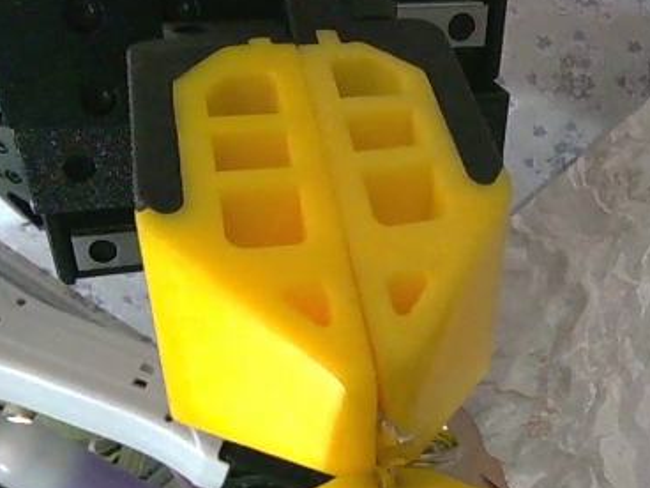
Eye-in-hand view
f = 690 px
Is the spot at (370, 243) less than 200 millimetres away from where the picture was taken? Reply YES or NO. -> YES.
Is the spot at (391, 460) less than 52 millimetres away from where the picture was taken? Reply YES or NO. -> NO.
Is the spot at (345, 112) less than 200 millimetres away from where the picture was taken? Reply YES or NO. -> YES.
